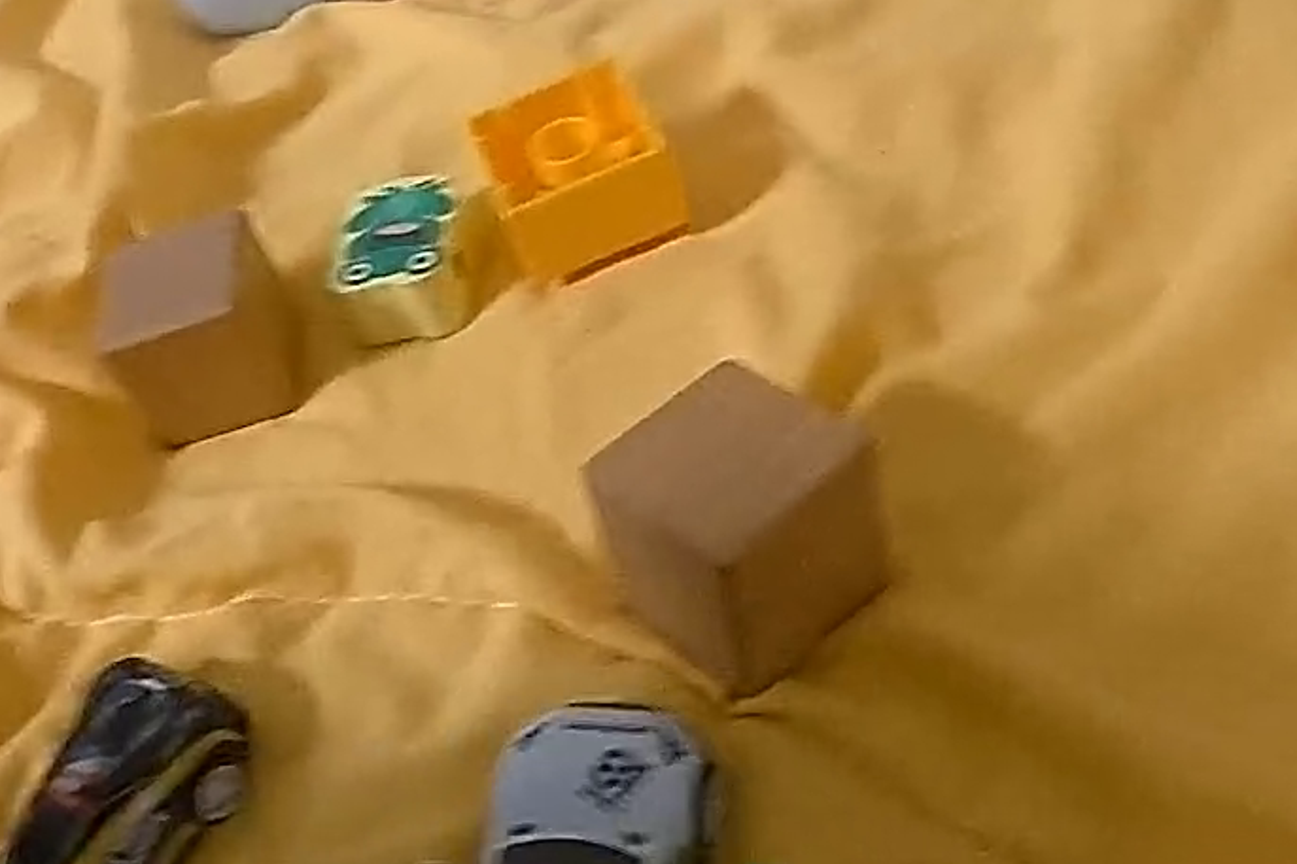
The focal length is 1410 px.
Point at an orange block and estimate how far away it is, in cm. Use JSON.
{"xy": [587, 184], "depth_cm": 24.3}
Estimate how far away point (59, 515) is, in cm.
24.9
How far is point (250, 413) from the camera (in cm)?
26.2
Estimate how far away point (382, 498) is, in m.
0.229
